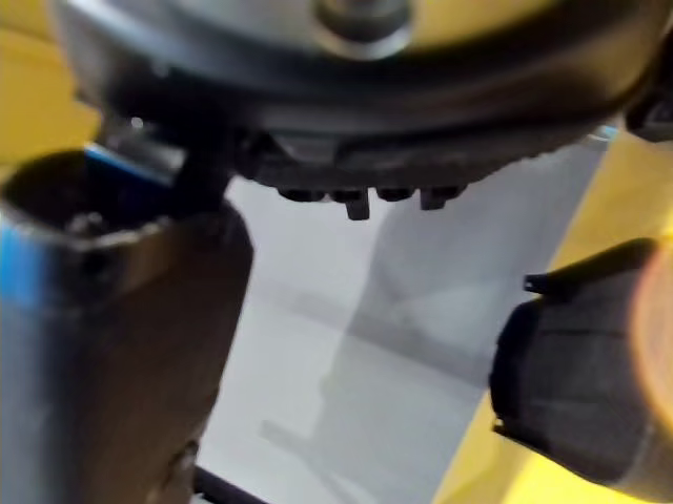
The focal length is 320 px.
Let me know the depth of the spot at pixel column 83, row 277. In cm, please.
~3.8 centimetres
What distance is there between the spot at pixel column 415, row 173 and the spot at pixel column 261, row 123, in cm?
~3.4 centimetres
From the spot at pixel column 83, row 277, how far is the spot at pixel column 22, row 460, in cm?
~3.0 centimetres
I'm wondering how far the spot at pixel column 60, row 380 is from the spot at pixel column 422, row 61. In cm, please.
~6.6 centimetres
